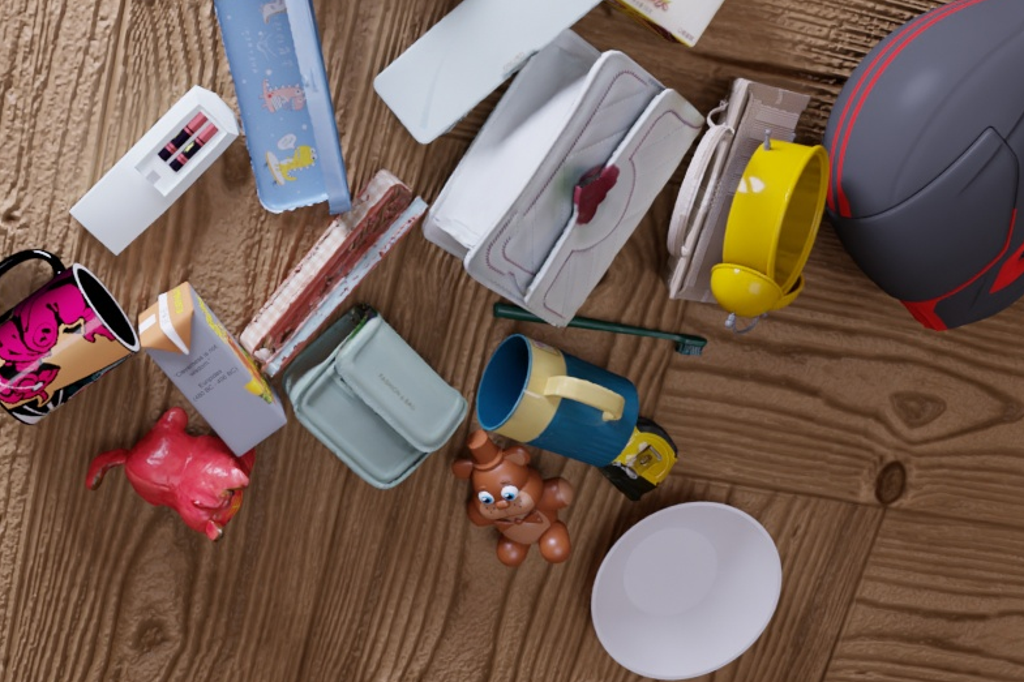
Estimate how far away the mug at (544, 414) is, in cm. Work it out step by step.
Opposite edges: (481, 374), (631, 435)
Real span parallel to the image plane ≈ 13.0 cm
Span in the image = √((631 - 481)² + (435 - 374)²) = 162 px
Focal length ≈ 1200 px
Depth = focal length · real span / span in the image = 1200 · 13.0 / 162 = 96.3 cm
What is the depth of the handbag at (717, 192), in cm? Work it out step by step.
Opposite edges: (777, 86), (670, 296)
Real span parallel to the image plane ≈ 17.5 cm
Span in the image = √((777 - 670)² + (296 - 86)²) = 236 px
Depth = focal length · real span / span in the image = 1200 · 17.5 / 236 = 89.0 cm
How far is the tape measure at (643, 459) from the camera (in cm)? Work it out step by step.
Opposite edges: (665, 430), (619, 491)
Real span parallel to the image plane ≈ 6.6 cm
Span in the image = √((665 - 619)² + (491 - 430)²) = 76 px
Depth = focal length · real span / span in the image = 1200 · 6.6 / 76 = 104.2 cm
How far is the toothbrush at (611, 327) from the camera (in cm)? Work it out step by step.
Opposite edges: (491, 310), (705, 348)
Real span parallel to the image plane ≈ 18.1 cm
Span in the image = √((705 - 491)² + (348 - 310)²) = 217 px
Depth = focal length · real span / span in the image = 1200 · 18.1 / 217 = 100.1 cm
